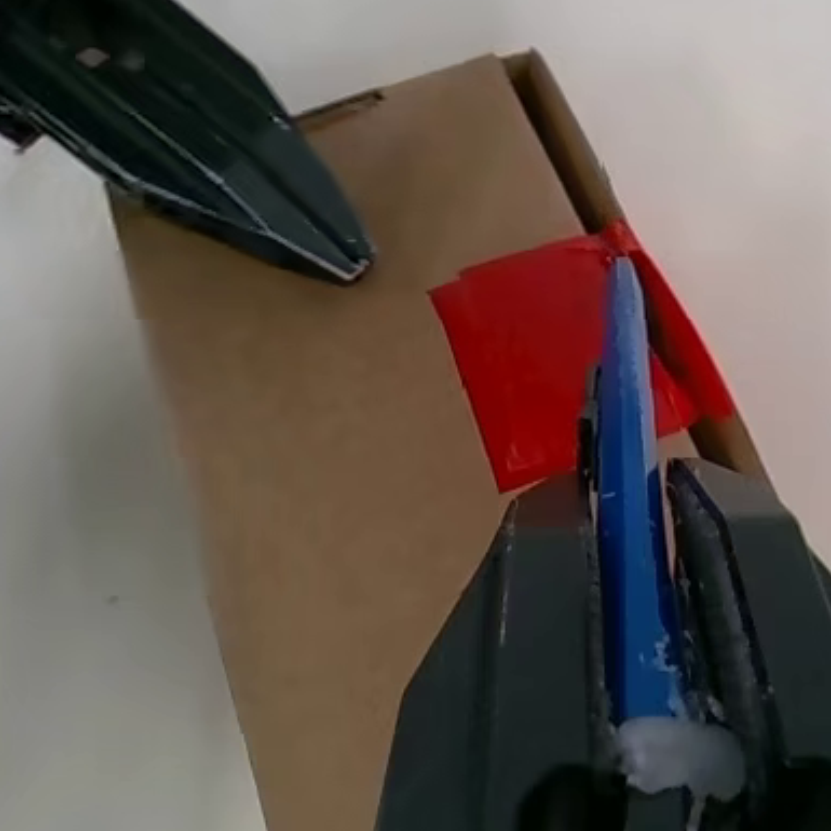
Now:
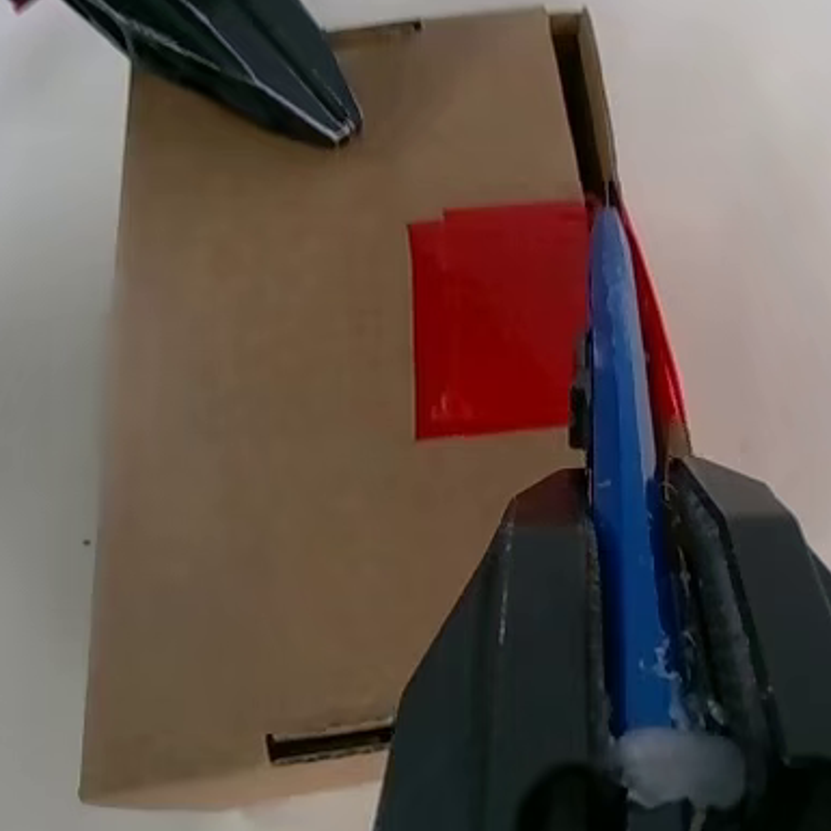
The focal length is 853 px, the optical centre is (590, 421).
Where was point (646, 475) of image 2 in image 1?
on the gripper
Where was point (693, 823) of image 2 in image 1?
on the gripper
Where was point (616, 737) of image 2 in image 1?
on the gripper
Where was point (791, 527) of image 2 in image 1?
on the gripper
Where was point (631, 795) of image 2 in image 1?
on the gripper
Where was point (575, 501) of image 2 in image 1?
on the gripper
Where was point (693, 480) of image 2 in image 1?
on the gripper
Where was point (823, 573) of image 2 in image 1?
on the gripper
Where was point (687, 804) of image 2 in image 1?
on the gripper
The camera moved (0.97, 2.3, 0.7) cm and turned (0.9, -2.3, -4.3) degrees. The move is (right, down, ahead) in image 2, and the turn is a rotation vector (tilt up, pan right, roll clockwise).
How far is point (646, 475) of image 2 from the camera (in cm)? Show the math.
In image 1: it moves with the camera, so can't triangulate
Depth ≈ 8.1 cm
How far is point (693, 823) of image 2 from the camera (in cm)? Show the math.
In image 1: it moves with the camera, so can't triangulate
Depth ≈ 5.8 cm
